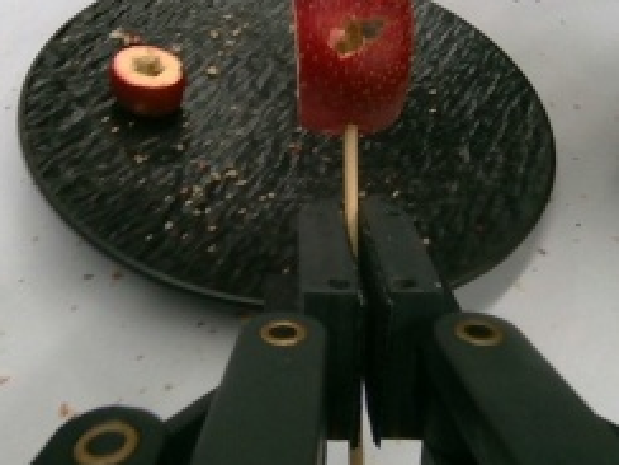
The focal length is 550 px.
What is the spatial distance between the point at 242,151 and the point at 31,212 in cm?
8.0

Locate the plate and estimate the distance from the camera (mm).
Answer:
[465,179], 211 mm

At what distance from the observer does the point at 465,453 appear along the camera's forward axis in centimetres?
6.8

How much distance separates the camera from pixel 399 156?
8.73 inches

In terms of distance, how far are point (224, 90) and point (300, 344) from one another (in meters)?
0.186

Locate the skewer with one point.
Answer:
(351, 179)

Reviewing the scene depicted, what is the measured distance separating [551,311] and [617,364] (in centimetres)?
2.6

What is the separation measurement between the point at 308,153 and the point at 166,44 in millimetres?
88

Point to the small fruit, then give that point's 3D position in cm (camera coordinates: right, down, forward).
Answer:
[148,80], at (-6.1, -5.7, 20.4)

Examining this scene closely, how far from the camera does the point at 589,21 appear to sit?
33.3 centimetres

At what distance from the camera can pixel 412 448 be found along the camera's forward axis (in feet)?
0.523

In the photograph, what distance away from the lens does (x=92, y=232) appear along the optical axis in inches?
6.47

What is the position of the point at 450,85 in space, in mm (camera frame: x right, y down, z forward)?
(64, -67, 249)

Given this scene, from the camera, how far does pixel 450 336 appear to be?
7.0cm

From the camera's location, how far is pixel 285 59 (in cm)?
25.5

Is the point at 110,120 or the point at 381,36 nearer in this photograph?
the point at 381,36

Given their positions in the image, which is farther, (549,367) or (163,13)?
(163,13)

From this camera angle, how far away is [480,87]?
9.67 inches

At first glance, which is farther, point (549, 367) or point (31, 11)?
point (31, 11)

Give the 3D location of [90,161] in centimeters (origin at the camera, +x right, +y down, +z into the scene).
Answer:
(-7.7, -2.5, 18.9)
